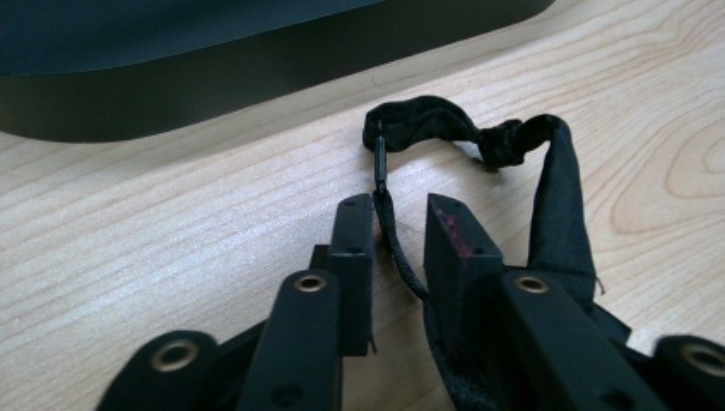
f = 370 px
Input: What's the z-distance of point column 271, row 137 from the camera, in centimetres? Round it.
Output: 13
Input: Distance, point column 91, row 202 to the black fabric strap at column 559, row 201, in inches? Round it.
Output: 5
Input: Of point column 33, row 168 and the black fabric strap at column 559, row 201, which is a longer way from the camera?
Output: point column 33, row 168
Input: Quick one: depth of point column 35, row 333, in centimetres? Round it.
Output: 10
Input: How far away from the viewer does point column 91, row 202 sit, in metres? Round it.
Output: 0.11
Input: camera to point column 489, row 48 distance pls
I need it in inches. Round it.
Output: 6
